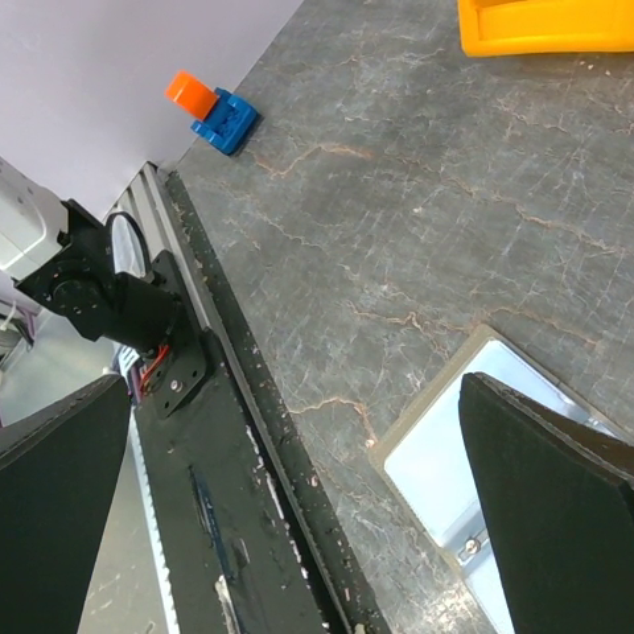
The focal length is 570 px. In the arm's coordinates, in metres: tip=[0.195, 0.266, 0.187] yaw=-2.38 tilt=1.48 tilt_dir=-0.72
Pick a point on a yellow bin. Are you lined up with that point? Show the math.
Yellow bin: at (509, 27)
Spot straight below the gripper: (547, 508)
Gap right in the picture ≈ 0.055 m, after correcting for the viewing angle (in raw pixels, the point is left of the landing spot)
Gap up in the picture ≈ 0.268 m
Picture right, in the arm's axes = (cos(yaw), sin(yaw)) = (cos(-2.38), sin(-2.38)) = (-0.724, -0.690)
Picture up, in the arm's axes = (-sin(yaw), cos(yaw)) = (0.690, -0.724)
Move = gap right * picture right + gap up * picture up = 0.055 * (-0.724, -0.690) + 0.268 * (0.690, -0.724) = (0.145, -0.232) m
Goal = tip + move = (0.195, 0.266) + (0.145, -0.232) = (0.340, 0.034) m
Distance to move = sqrt(0.145^2 + (-0.232)^2) = 0.274 m
Lined up (within 0.02 m)? 0.274 >= 0.02, so no
